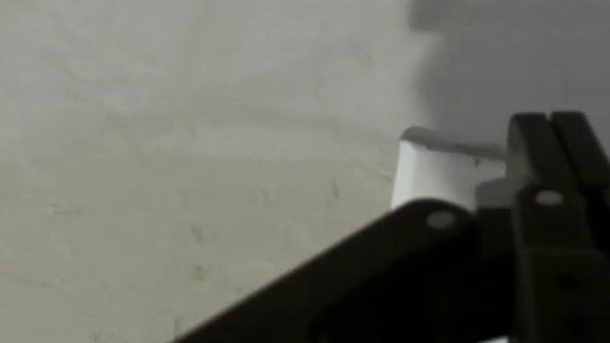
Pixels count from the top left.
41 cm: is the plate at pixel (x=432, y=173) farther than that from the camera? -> No.
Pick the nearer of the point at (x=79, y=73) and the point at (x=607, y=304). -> The point at (x=607, y=304).
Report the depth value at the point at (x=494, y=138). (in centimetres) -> 23.1 cm.
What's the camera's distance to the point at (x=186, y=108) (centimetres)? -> 22.4 cm.
